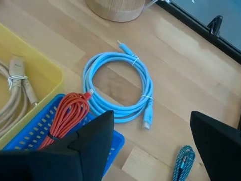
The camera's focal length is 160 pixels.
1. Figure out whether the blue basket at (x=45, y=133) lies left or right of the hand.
left
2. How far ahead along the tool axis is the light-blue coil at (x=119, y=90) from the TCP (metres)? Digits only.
0.198
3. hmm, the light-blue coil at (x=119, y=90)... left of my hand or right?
left
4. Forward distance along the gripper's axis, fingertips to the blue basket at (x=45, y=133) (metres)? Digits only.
0.086
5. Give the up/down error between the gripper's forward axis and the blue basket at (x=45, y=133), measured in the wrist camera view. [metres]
down 0.074
